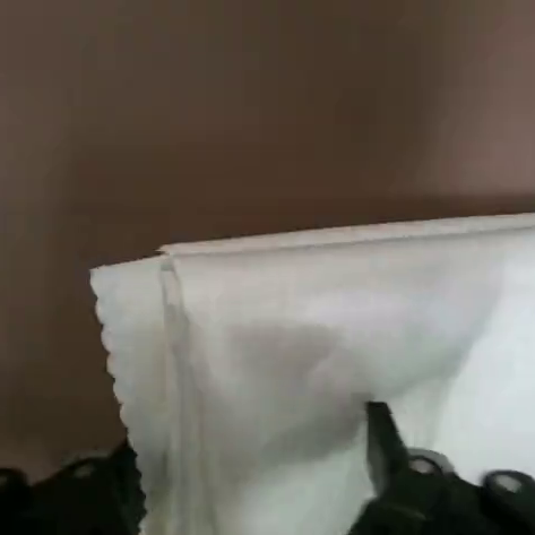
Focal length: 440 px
The cloth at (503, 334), left or right of the fingertips, and how much? A rough figure will do. Right: 8 cm
which way in the cam pic up or down so the jaws face the cloth Up
